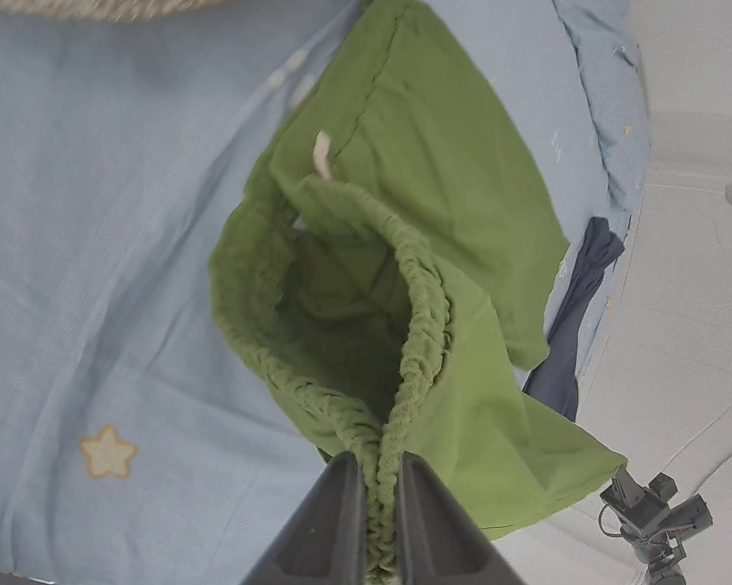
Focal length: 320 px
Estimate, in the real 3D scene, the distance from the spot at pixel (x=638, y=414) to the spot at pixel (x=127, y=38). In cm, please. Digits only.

119.6

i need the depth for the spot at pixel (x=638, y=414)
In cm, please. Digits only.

71.2

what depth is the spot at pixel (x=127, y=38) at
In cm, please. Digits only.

10.6

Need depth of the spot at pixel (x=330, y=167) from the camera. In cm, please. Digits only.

17.2

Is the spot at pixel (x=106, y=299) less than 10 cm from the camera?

no

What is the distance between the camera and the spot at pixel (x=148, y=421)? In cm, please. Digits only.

15.8

